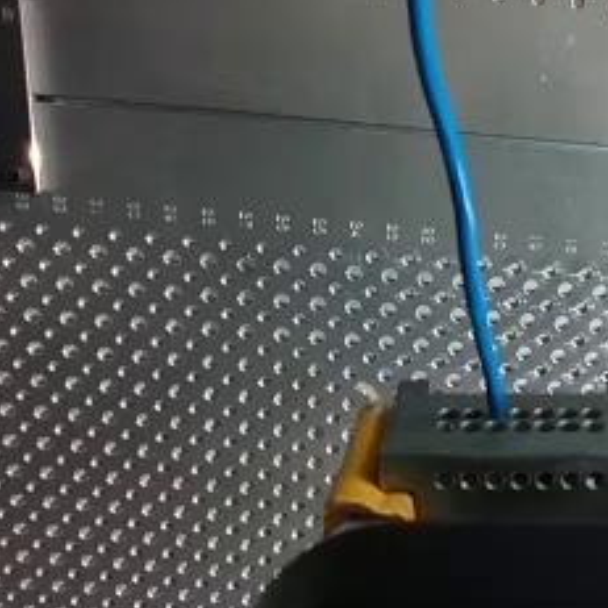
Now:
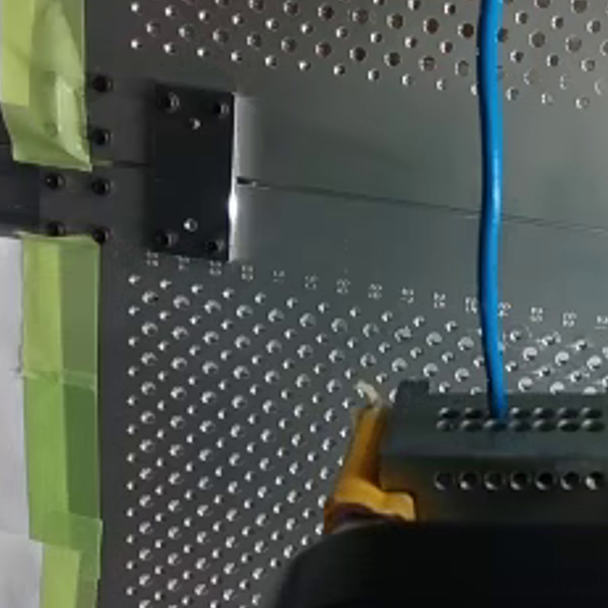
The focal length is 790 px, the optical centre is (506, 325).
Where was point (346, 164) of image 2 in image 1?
[158, 71]
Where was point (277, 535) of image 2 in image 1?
[132, 494]
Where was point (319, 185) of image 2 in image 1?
[131, 98]
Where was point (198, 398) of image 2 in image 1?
[23, 351]
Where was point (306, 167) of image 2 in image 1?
[113, 77]
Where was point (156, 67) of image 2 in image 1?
out of view
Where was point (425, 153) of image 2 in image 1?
[248, 55]
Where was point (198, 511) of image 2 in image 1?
[40, 476]
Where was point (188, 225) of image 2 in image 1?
out of view
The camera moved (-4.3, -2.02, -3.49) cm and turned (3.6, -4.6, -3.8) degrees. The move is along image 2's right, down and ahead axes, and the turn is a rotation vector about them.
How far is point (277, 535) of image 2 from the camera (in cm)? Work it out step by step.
Same point in image 1: (132, 494)
Lens distortion: small
Corrected for the turn = (132, 494) rotated by (-3.6, 4.6, 3.8) degrees = (191, 517)
Parallax in x = 191 - 277 = -86 px
Pixels from centre = 191 - 506 = -315 px
Depth = (focal length * move right - pixels from centre * move ahead) / parallax = (790 * (-4.3) - (-315) * (-3.49)) / (-86) = (-3397 - 1099.35) / (-86) = -4496.35 / (-86) = 52.3 cm
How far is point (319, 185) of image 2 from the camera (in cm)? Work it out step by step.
Same point in image 1: (131, 98)
Lens distortion: small
Corrected for the turn = (131, 98) rotated by (-3.6, 4.6, 3.8) degrees = (225, 136)
Parallax in x = 225 - 319 = -94 px
Pixels from centre = 225 - 506 = -281 px
Depth = (focal length * move right - pixels from centre * move ahead) / parallax = (790 * (-4.3) - (-281) * (-3.49)) / (-94) = (-3397 - 980.69) / (-94) = -4377.69 / (-94) = 46.6 cm
